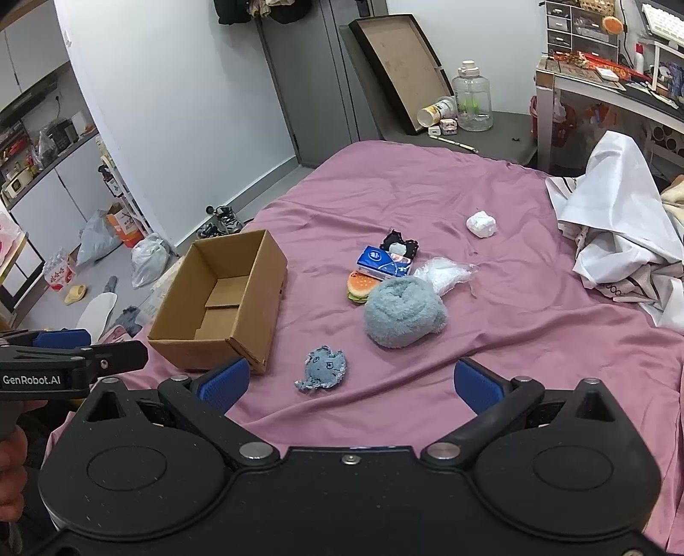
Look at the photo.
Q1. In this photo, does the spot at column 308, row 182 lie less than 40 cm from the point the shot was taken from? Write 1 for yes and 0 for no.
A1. 0

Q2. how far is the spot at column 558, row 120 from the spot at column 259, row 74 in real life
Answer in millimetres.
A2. Roughly 1451 mm in a straight line.

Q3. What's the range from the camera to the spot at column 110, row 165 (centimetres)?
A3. 119.0 cm.

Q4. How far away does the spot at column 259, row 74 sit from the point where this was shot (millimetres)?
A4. Looks like 1394 mm.

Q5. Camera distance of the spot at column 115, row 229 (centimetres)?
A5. Depth: 155.9 cm.

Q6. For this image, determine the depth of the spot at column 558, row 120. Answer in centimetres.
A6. Estimated at 63.3 cm.

